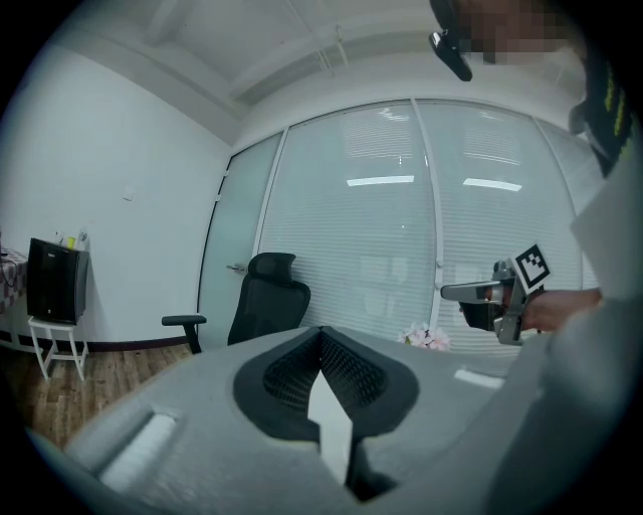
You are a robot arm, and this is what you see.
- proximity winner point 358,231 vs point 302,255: point 358,231
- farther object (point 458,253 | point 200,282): point 200,282
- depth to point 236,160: 153.1 centimetres
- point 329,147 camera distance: 96.1 centimetres
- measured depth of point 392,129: 78.0 centimetres
